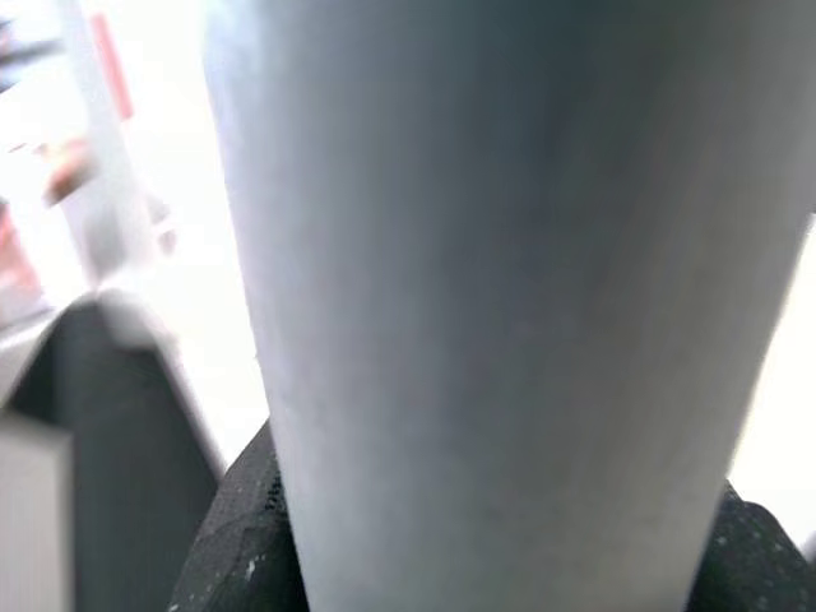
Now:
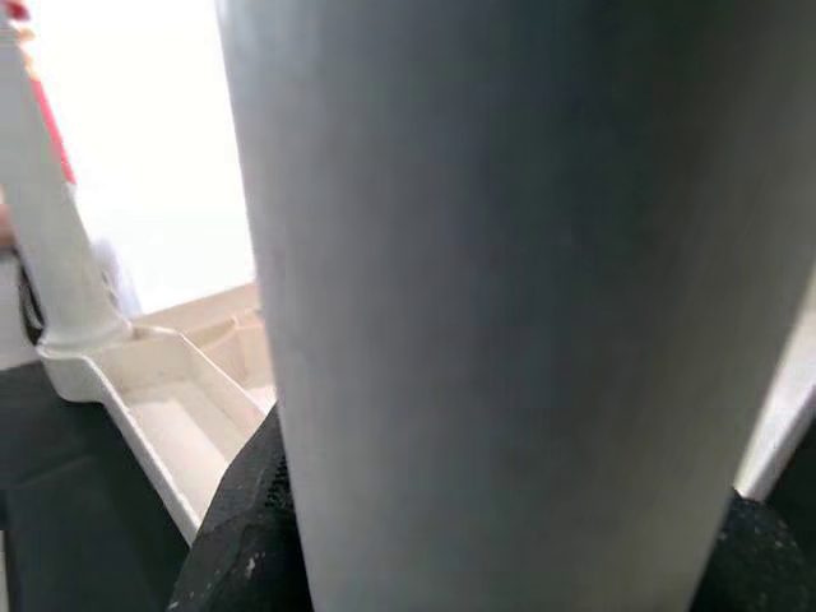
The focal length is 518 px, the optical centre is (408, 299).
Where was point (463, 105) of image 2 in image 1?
out of view
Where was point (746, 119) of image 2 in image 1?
out of view
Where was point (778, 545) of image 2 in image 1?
on the gripper
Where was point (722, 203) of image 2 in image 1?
out of view
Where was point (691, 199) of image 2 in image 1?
out of view
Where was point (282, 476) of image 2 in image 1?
on the gripper
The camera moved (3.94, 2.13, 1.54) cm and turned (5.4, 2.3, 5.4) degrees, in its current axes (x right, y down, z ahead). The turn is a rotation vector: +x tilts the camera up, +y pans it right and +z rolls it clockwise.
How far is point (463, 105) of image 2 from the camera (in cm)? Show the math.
In image 1: out of view, so can't triangulate
Depth ≈ 3.9 cm
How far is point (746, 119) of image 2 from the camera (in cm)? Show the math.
In image 1: out of view, so can't triangulate
Depth ≈ 3.9 cm
